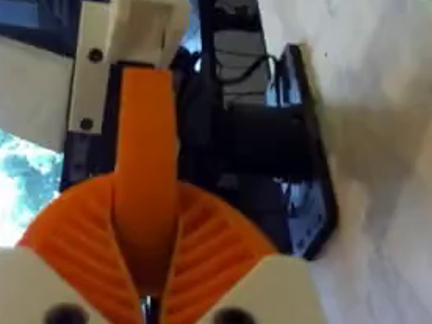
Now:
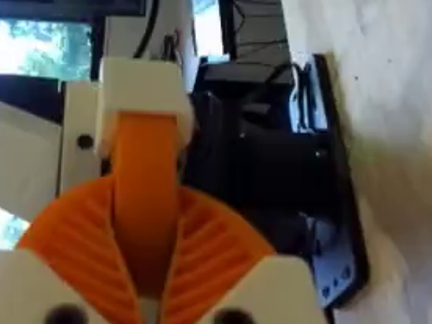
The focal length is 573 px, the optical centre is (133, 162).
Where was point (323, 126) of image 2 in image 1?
[297, 100]
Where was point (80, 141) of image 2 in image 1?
[92, 55]
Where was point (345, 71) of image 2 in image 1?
[316, 52]
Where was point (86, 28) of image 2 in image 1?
hidden
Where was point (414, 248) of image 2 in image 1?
[376, 181]
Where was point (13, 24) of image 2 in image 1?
out of view
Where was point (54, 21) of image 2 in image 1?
hidden
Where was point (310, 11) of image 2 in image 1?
[286, 12]
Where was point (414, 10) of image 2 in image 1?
out of view
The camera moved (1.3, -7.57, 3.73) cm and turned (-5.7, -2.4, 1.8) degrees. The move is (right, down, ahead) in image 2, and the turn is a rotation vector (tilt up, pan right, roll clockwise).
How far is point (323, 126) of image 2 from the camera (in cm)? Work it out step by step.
In image 1: (297, 100)
Lens distortion: small
Without the rotation = (297, 100) rotated by (5.7, 2.4, -1.8) degrees = (323, 35)
Parallax in y = 35 - 126 = -91 px
Pixels from centre = 35 - 162 = -127 px
Depth = (focal length × move down - pixels from centre × move ahead) / parallax = (573 × (-7.57) - (-127) × 3.73) / (-91) = (-4337.61 - (-473.71)) / (-91) = -3863.9 / (-91) = 42.5 cm
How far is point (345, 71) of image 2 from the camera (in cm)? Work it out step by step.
In image 1: (316, 52)
Lens distortion: small
Without the rotation = (316, 52) rotated by (5.7, 2.4, -1.8) degrees = (343, -17)
Parallax in y = -17 - 71 = -88 px
Pixels from centre = -17 - 162 = -179 px
Depth = (focal length × move down - pixels from centre × move ahead) / parallax = (573 × (-7.57) - (-179) × 3.73) / (-88) = (-4337.61 - (-667.67)) / (-88) = -3669.94 / (-88) = 41.7 cm
